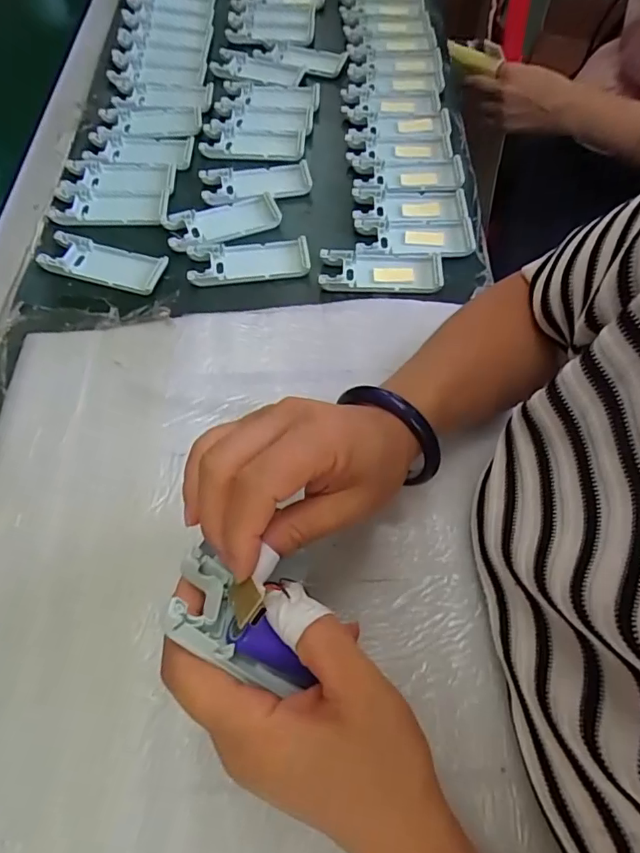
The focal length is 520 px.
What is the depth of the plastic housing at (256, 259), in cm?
45.5
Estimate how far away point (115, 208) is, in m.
0.478
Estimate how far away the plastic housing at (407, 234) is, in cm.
46.9
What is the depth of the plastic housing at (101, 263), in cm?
44.7
